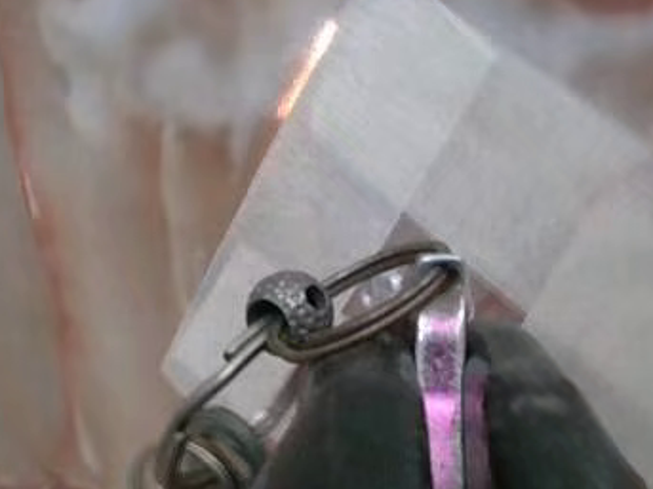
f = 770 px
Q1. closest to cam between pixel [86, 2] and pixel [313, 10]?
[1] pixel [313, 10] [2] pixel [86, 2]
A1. 1

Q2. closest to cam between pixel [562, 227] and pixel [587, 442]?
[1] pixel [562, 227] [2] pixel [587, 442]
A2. 2

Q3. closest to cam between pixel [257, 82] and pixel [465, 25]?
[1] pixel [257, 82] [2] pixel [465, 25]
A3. 2

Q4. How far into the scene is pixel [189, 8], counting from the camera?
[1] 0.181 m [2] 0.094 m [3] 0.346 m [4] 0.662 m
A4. 1

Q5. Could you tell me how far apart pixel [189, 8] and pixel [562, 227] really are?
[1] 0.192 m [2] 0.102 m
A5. 2

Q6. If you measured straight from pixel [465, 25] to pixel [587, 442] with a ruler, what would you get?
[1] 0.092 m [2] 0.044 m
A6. 1

